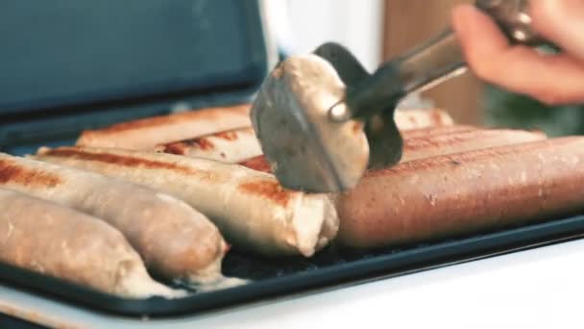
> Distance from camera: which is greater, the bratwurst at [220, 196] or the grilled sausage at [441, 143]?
The grilled sausage
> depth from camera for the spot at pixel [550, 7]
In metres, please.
About 0.439 m
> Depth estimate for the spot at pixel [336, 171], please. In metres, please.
About 0.500 m
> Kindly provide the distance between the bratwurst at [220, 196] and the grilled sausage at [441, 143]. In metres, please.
About 0.136 m
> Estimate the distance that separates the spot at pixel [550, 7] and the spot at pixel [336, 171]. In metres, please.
About 0.108 m
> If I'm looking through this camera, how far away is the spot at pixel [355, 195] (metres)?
About 0.550 m
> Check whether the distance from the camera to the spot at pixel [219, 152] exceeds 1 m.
No
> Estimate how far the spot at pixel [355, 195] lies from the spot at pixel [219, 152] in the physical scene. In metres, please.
About 0.117 m
